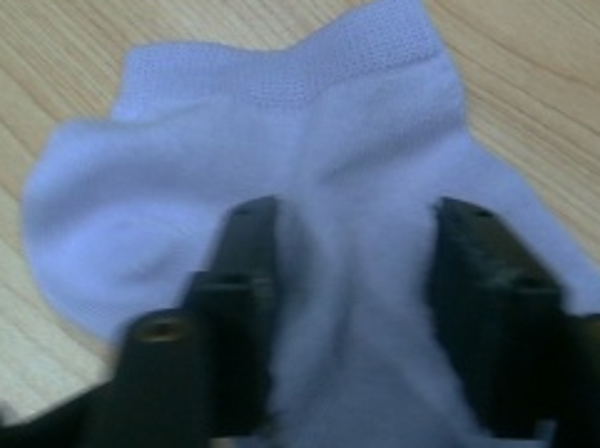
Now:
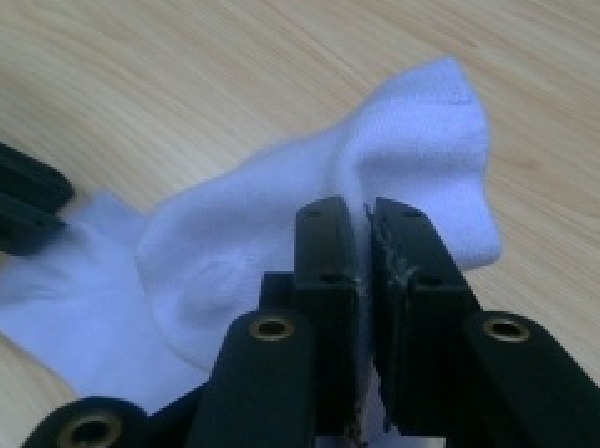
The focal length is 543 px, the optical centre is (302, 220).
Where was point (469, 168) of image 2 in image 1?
moved
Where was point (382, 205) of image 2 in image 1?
moved
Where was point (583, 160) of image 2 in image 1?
out of view
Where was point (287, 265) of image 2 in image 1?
moved
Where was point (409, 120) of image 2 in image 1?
moved
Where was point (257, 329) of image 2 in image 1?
on the gripper
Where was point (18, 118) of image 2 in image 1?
out of view
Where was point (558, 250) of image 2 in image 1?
out of view
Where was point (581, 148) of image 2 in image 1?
out of view
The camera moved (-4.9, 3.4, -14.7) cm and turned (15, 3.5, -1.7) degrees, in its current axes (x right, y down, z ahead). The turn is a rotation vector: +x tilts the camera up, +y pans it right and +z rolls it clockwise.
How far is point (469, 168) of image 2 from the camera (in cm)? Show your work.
Match in image 1: it moved, so can't triangulate
Depth ~ 11.5 cm
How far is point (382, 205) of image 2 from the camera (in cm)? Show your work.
Match in image 1: it moved, so can't triangulate
Depth ~ 10.3 cm
